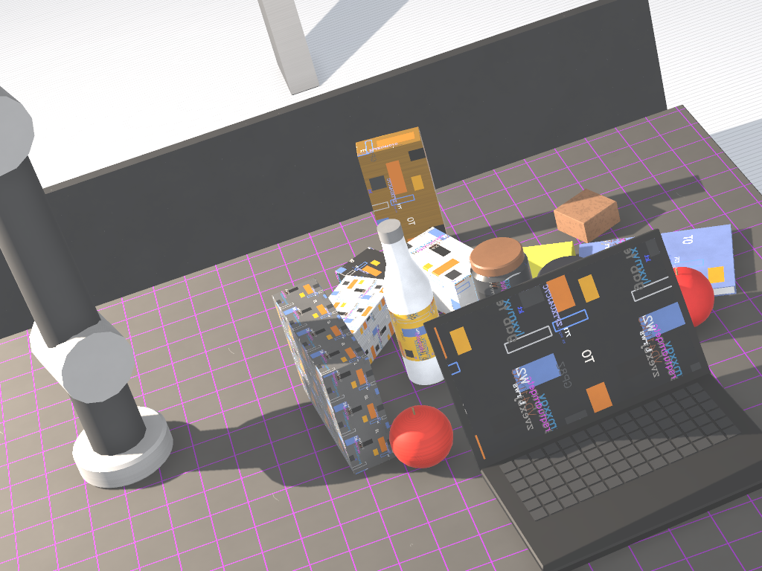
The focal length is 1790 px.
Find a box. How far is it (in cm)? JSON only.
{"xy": [400, 181], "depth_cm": 247.0}
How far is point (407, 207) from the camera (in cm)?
249.5
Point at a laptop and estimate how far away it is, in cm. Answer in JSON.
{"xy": [595, 405], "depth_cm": 214.6}
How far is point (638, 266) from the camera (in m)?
2.14
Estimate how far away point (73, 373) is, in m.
2.18
